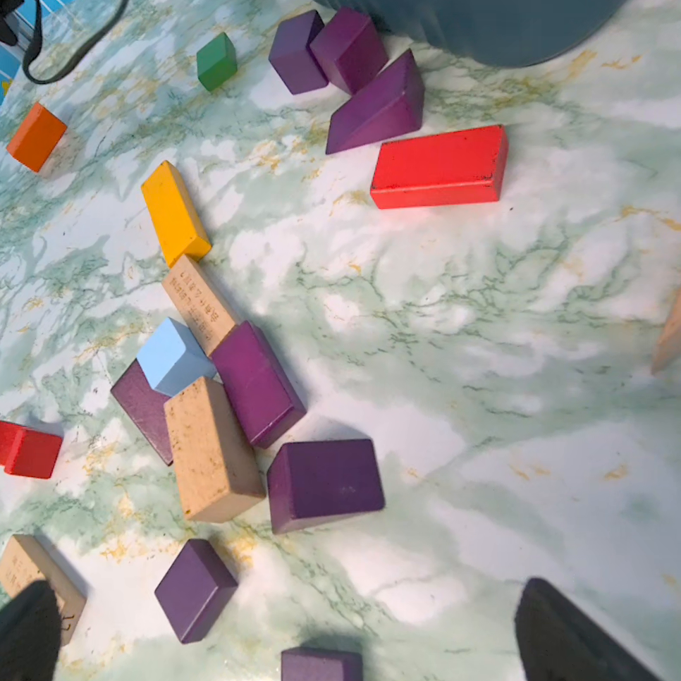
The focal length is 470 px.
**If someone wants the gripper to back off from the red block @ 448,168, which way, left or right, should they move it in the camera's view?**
left

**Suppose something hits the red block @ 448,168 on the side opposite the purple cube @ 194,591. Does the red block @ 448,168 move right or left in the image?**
left

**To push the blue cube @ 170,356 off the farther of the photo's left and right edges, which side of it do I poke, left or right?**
left

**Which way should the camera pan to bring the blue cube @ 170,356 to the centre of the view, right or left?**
left

